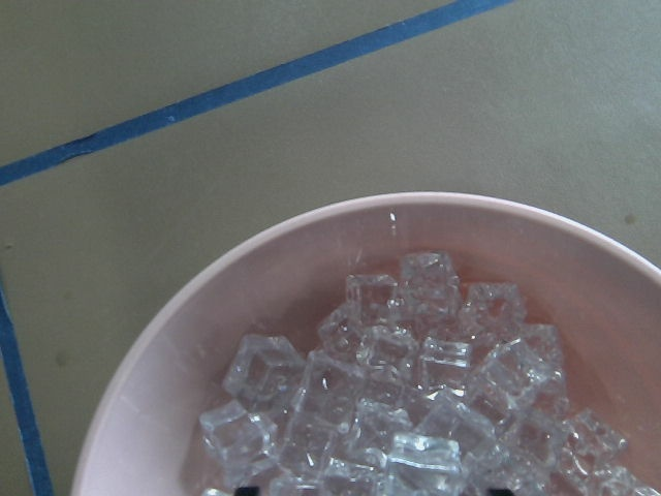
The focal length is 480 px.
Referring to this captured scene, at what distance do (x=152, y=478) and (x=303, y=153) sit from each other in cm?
15.6

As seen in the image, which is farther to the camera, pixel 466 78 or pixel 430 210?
pixel 466 78

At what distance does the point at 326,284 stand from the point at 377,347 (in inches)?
1.29

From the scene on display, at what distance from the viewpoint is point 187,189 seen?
0.799ft

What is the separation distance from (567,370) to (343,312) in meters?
0.094

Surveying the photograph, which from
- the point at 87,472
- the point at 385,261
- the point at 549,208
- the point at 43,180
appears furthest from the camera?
the point at 43,180

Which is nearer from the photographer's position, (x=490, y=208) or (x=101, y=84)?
(x=490, y=208)

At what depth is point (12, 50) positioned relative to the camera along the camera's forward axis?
0.258 meters

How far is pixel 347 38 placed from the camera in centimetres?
24.5

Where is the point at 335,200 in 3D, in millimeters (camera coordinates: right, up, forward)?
(2, 23, 238)

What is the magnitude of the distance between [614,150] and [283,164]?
16.1 cm

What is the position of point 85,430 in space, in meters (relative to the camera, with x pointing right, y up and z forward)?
(-0.122, -0.091, 0.236)

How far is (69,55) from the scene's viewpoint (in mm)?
255

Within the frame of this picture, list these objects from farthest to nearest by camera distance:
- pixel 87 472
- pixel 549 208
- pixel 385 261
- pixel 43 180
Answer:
pixel 43 180 → pixel 549 208 → pixel 385 261 → pixel 87 472

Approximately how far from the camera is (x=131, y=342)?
23.9cm

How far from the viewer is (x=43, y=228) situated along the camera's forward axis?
0.247m

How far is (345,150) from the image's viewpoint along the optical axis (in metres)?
0.239

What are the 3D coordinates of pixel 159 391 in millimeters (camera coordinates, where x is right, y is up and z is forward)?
(-56, -47, 156)

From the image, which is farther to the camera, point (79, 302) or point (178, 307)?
point (79, 302)

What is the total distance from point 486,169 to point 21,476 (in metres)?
0.277

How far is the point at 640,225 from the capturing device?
22.6 cm

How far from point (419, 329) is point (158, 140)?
6.40 inches

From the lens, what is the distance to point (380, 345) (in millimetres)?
190
